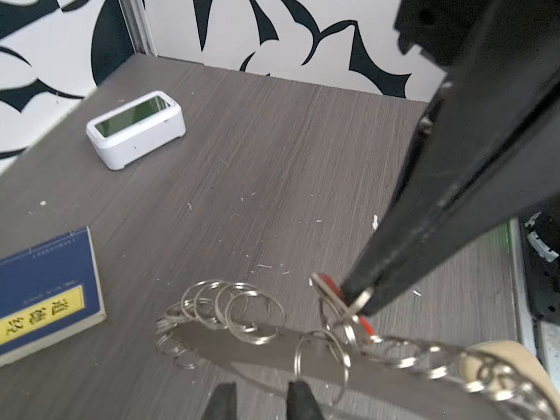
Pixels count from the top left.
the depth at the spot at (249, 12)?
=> The camera is 25.8 in from the spot at (249, 12).
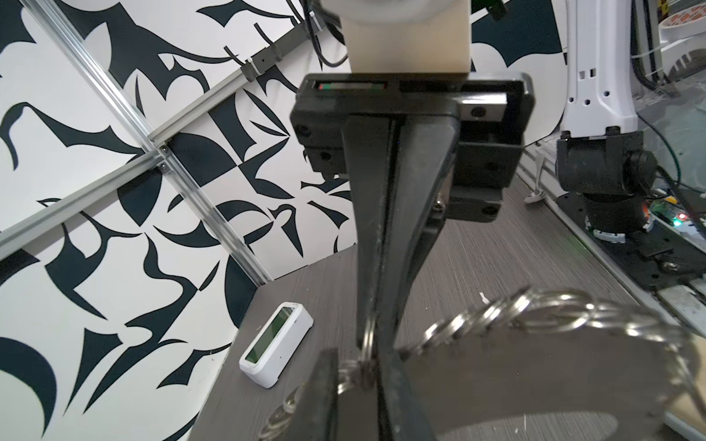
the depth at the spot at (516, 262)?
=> The camera is 18.2 in from the spot at (516, 262).
